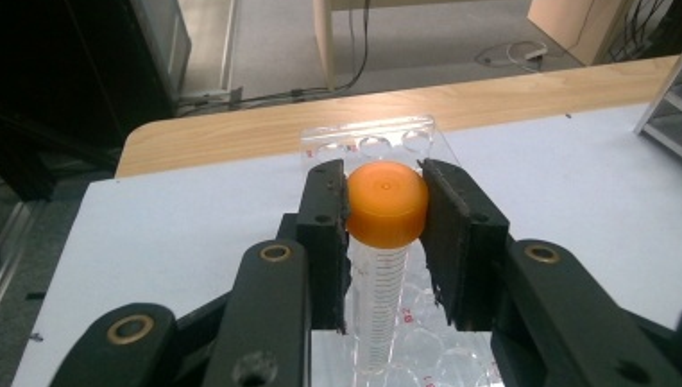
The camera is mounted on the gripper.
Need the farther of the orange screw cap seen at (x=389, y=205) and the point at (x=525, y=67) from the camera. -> the point at (x=525, y=67)
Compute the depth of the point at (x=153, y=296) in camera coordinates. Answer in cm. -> 23.1 cm
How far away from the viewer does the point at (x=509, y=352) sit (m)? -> 0.072 m
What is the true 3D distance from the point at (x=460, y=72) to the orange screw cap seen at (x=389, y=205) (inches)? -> 67.7 in
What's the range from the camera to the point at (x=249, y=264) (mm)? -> 69 mm
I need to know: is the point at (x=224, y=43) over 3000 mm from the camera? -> no
